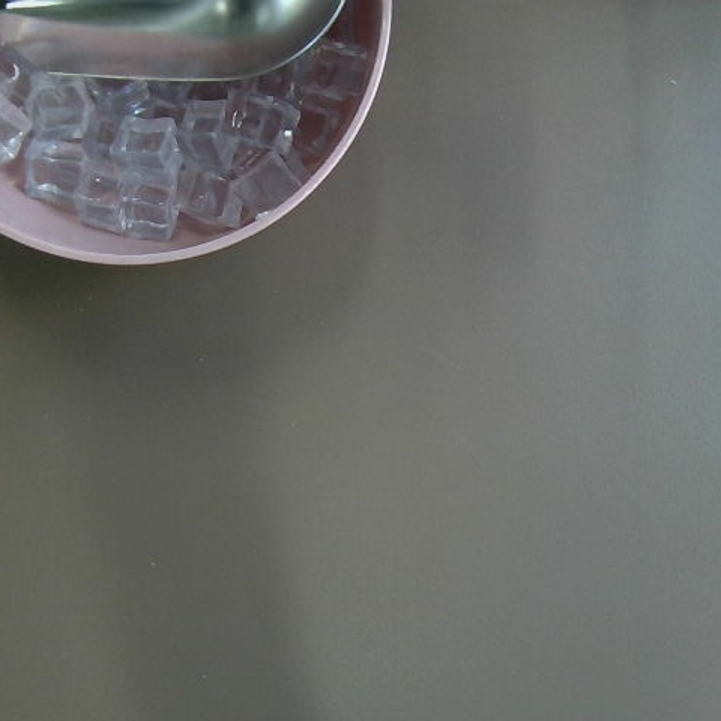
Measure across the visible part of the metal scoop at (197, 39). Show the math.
Real span ~ 13.0 cm
Opposite edges: (3, 39), (317, 39)
Span in the image = 317 - 3 = 314 px
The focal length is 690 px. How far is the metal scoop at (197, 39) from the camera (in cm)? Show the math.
Depth = focal length * real span / span in the image = 690 * 13.0 / 314 = 28.6 cm
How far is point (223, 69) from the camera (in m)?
0.279
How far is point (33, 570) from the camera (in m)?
0.355
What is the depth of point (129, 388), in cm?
35.5
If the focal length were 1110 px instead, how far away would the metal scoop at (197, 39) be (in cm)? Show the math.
Depth = focal length * real span / span in the image = 1110 * 13.0 / 314 = 46.0 cm
